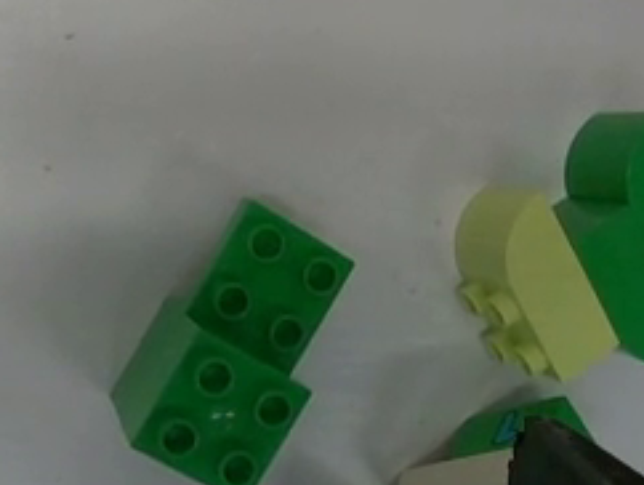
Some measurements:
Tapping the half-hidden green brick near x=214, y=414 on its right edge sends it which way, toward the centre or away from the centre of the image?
away from the centre
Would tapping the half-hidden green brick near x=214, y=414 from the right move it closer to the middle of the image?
no
